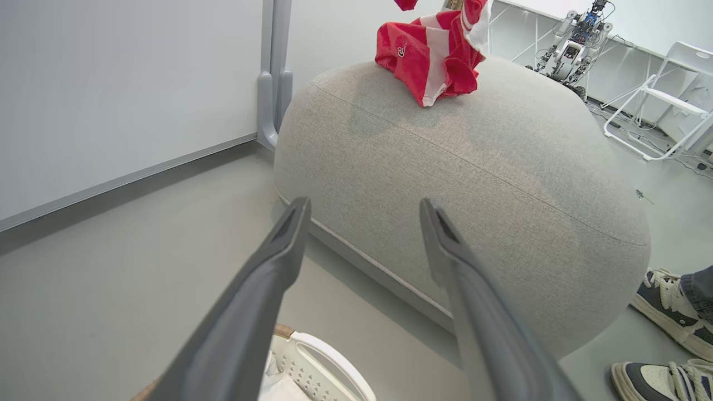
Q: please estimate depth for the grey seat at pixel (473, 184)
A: Approx. 33.1 centimeters.
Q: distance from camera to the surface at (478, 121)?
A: Approx. 37.9 centimeters.
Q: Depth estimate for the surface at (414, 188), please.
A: Approx. 35.4 centimeters.
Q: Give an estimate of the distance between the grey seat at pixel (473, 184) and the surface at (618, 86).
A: Approx. 407.7 centimeters.
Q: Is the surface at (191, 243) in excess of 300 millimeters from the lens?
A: Yep.
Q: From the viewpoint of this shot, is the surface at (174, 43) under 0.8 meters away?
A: Yep.
